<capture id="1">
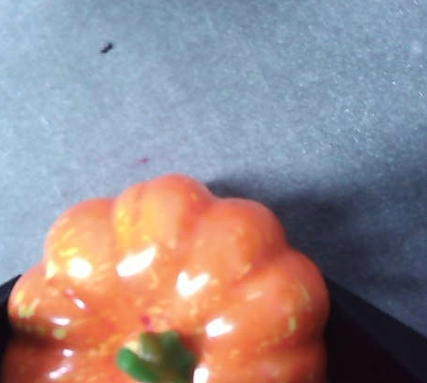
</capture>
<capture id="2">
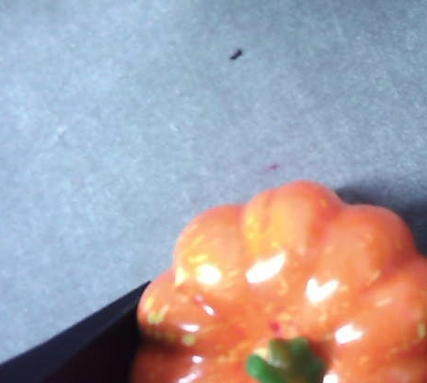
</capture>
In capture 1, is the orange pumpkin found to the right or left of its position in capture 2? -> left
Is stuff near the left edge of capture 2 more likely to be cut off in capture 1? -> yes
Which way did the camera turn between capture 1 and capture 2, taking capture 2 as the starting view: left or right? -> right
